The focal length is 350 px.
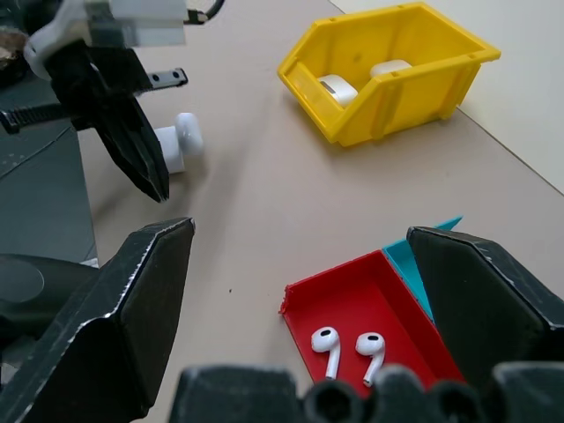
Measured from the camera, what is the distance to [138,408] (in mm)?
66

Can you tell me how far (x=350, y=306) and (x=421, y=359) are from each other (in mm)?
52

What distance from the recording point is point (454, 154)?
0.330 m

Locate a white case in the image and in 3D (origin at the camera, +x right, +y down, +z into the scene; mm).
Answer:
[181, 140], at (-85, -62, 307)

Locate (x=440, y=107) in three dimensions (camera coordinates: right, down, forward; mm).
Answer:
(162, -103, 346)

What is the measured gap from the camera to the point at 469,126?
35.7cm

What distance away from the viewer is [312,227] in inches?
10.80

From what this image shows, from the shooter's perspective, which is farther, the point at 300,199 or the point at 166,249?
the point at 300,199

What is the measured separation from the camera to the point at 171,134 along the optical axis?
1.002ft

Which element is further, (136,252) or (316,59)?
(316,59)

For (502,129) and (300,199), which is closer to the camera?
(300,199)

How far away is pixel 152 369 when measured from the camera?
6.8 centimetres

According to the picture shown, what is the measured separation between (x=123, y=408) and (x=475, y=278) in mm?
74

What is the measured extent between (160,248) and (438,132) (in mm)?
344

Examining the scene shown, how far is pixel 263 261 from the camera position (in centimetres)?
25.4

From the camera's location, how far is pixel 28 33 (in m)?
0.212

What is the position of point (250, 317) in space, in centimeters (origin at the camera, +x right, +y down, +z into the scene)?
(-1.8, 7.0, 22.7)
